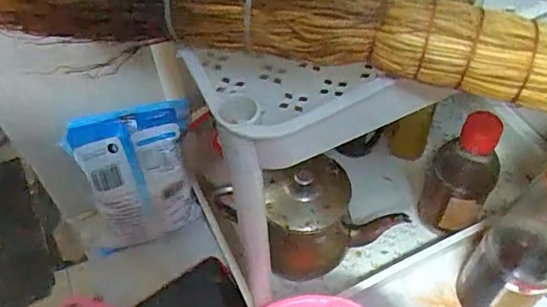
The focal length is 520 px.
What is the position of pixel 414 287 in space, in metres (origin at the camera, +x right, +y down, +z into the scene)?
(0.135, 0.128, 0.495)

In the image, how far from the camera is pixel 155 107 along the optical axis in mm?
448

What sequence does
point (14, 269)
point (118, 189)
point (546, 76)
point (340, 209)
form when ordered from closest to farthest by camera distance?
point (546, 76) < point (340, 209) < point (118, 189) < point (14, 269)

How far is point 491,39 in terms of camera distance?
215mm

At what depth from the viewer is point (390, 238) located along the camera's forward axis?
0.529 m

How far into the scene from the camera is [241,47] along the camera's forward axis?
0.275m

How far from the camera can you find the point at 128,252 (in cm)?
52.2

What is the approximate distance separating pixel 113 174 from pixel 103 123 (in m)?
0.054

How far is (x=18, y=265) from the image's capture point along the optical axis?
1.886 ft

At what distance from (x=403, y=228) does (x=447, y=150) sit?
0.103 m

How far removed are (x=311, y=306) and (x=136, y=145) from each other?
0.206m

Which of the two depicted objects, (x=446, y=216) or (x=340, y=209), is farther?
(x=446, y=216)

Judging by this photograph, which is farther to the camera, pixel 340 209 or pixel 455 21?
pixel 340 209

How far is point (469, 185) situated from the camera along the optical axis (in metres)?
0.470

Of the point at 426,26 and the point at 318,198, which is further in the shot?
the point at 318,198

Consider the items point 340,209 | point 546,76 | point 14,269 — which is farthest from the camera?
point 14,269

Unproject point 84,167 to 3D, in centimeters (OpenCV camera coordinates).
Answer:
(-16.4, 1.2, 44.8)

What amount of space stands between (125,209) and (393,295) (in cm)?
26.8

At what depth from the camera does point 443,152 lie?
481mm

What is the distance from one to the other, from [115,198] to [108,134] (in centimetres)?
6.2

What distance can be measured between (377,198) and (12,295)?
0.434m

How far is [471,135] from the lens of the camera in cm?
43.9

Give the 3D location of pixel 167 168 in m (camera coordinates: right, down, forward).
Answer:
(-0.097, 0.014, 0.475)
